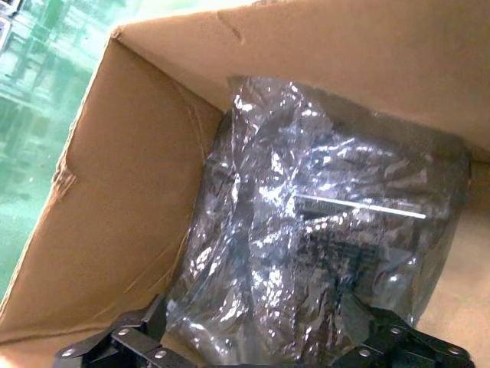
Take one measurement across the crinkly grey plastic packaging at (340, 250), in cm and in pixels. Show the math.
Actual size ≈ 20.3 cm
Edges: (196, 205), (436, 281)
Apparent size = √((436 − 196)² + (281 − 205)²) = 252 px
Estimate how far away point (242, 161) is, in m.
0.232
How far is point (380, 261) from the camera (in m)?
0.189
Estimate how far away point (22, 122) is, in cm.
318.8
